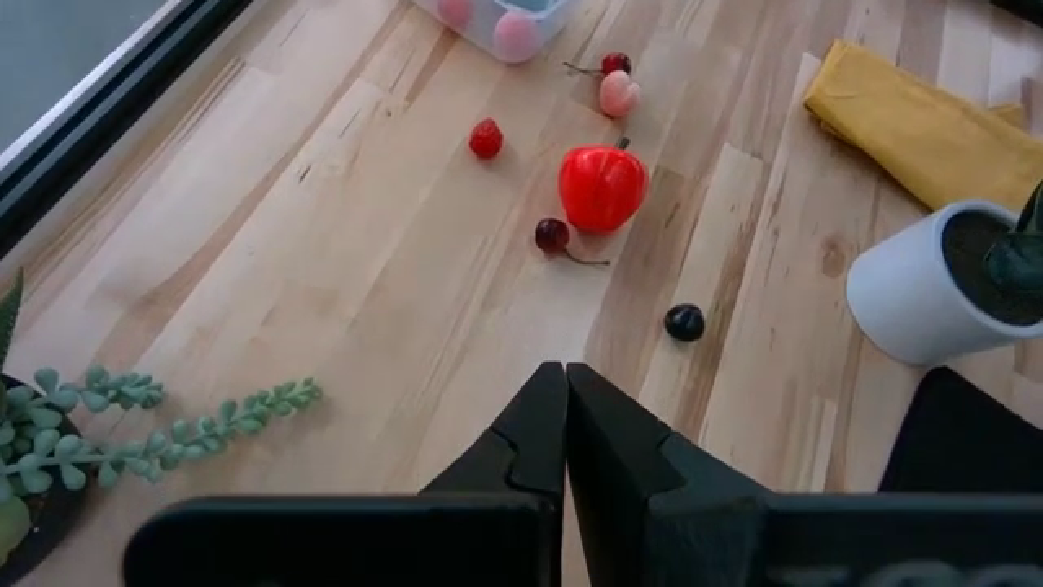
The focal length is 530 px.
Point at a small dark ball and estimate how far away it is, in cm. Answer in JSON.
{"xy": [686, 323], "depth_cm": 33.5}
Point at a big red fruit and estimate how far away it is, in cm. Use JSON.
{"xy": [603, 178], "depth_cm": 32.7}
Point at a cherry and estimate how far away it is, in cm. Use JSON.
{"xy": [551, 229], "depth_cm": 34.0}
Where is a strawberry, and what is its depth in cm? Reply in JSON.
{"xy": [486, 137], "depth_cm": 35.5}
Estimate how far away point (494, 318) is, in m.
0.332
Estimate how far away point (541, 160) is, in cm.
38.0
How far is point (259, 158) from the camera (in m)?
0.339
